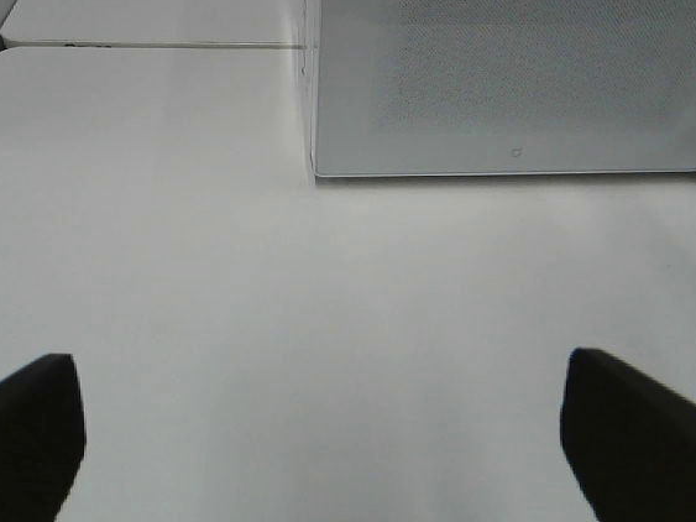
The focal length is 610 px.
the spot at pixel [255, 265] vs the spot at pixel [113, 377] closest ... The spot at pixel [113, 377]
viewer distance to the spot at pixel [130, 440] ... 363 mm
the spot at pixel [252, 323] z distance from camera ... 420 mm
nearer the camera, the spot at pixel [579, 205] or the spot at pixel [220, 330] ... The spot at pixel [220, 330]
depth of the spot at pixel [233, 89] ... 603 mm
